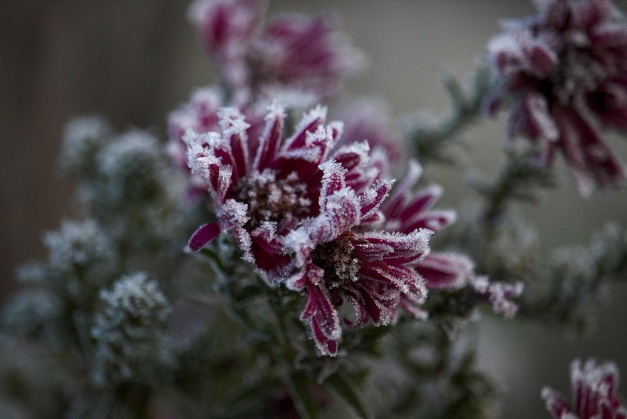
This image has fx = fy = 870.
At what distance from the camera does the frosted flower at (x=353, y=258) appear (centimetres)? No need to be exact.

It's about 17 cm away.

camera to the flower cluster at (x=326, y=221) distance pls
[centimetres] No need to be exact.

Estimated at 16 cm.

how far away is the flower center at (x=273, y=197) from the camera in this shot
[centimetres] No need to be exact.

I'd say 18 cm.

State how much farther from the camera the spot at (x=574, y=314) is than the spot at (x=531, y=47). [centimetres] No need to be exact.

That's about 4 cm.

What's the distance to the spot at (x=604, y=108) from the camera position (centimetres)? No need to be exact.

Around 23 cm.

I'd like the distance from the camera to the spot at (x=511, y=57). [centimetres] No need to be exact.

Depth: 20 cm.

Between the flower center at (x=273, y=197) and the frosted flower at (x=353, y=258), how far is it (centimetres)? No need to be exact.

Estimated: 2 cm.

